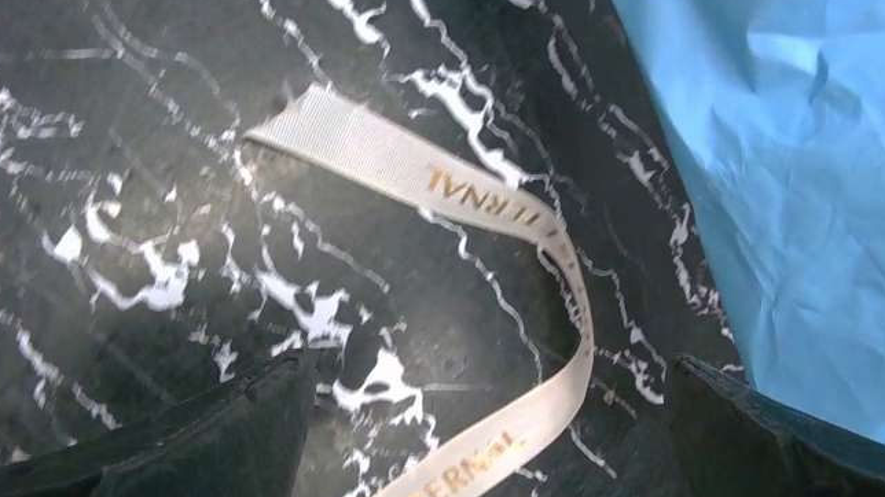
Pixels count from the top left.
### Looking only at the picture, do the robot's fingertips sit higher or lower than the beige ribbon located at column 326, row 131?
lower

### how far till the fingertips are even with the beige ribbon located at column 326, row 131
10 cm

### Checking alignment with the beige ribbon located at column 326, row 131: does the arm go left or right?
left

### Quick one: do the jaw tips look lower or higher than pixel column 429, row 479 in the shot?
higher

